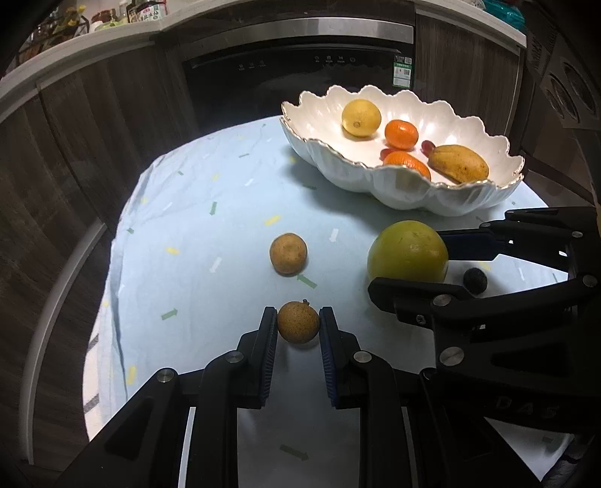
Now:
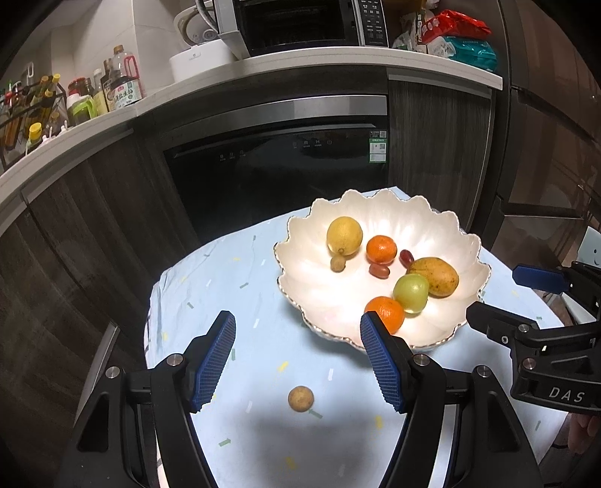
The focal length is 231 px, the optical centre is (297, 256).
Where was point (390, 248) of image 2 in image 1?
[411, 130]
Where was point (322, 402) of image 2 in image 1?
[320, 266]
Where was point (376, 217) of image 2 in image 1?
[397, 109]
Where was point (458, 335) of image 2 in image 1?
hidden
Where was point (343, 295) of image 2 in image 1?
hidden
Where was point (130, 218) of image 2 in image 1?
[138, 118]
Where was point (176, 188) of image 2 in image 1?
[191, 98]
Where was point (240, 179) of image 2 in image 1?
[257, 89]
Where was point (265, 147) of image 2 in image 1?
[286, 58]
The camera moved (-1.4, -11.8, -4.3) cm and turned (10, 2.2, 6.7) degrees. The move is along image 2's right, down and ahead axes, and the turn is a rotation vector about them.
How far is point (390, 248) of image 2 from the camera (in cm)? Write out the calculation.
Match in image 1: (411, 130)
Lens distortion: too large to triangulate
Depth: about 30.5 cm
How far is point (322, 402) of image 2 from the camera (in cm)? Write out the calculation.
Match in image 1: (320, 266)
Lens distortion: too large to triangulate
Depth: about 20.3 cm
